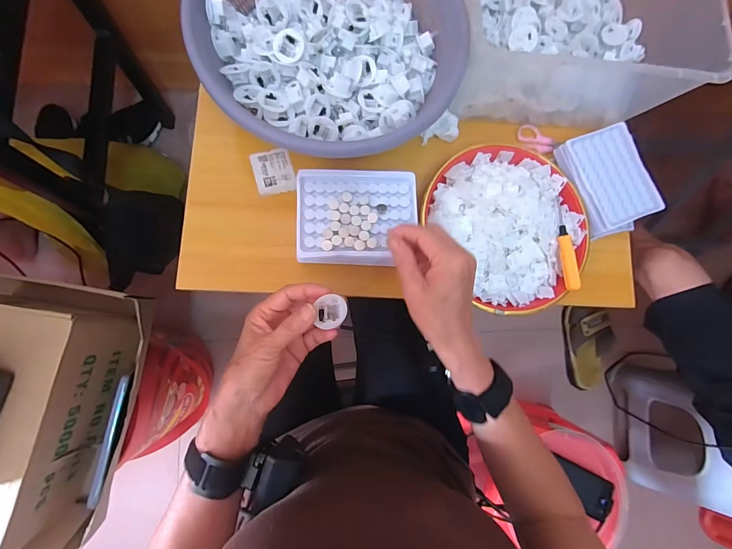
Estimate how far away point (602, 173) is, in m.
0.455
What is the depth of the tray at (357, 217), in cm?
37.5
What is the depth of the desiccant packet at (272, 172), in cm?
44.4
